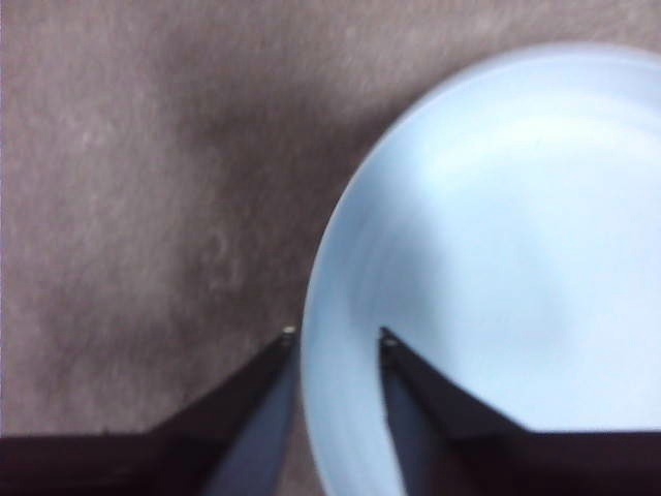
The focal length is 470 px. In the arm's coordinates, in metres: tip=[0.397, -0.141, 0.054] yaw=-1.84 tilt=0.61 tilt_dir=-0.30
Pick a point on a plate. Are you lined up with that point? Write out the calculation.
Plate: pixel (494, 229)
Where the gripper would land if it went straight down: (336, 349)
Gap right in the picture ≈ 0.062 m
Gap up in the picture ≈ 0.046 m
Picture right, in the arm's axes = (cos(yaw), sin(yaw)) = (cos(-1.84), sin(-1.84)) = (-0.266, -0.964)
Picture up, in the arm's axes = (-sin(yaw), cos(yaw)) = (0.964, -0.266)
Move = gap right × picture right + gap up × picture up = 0.062 × (-0.266, -0.964) + 0.046 × (0.964, -0.266) = (0.028, -0.072) m
Goal = tip + move = (0.397, -0.141) + (0.028, -0.072) = (0.425, -0.213) m
Length of the move = √(0.028² + (-0.072)²) = 0.077 m
Lined up (within 0.02 m)? 0.077 ≥ 0.02, so no
